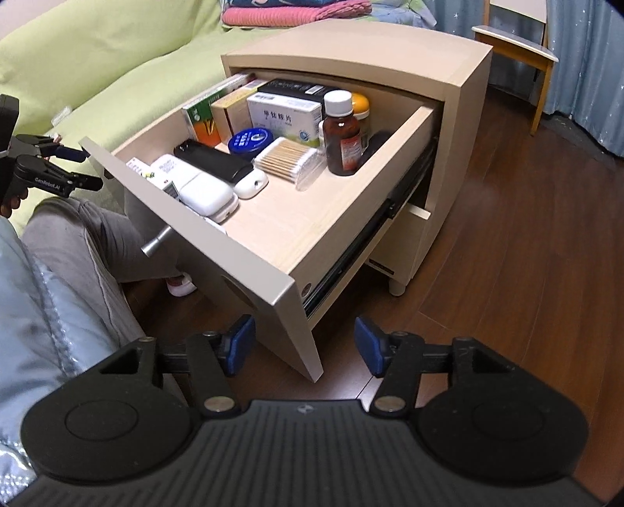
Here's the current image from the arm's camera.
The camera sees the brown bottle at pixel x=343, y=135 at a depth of 289 millimeters.
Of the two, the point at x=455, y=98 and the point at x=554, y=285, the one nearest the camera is the point at x=455, y=98.
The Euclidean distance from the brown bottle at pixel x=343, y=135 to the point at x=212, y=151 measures 177 millimeters.
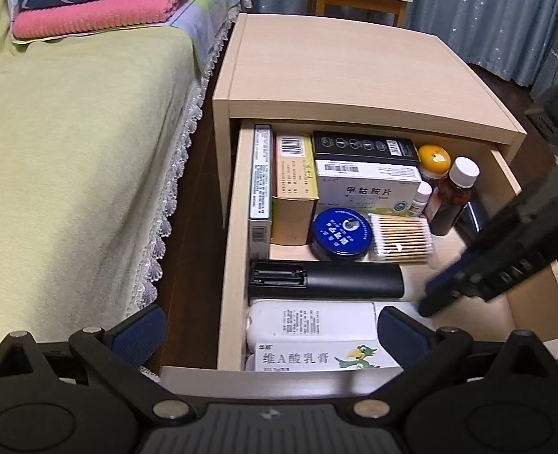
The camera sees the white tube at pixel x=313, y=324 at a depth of 257 millimeters.
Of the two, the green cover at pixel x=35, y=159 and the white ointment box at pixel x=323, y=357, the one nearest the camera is the white ointment box.
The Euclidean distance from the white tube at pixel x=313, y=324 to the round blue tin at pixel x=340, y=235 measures 103 millimeters.
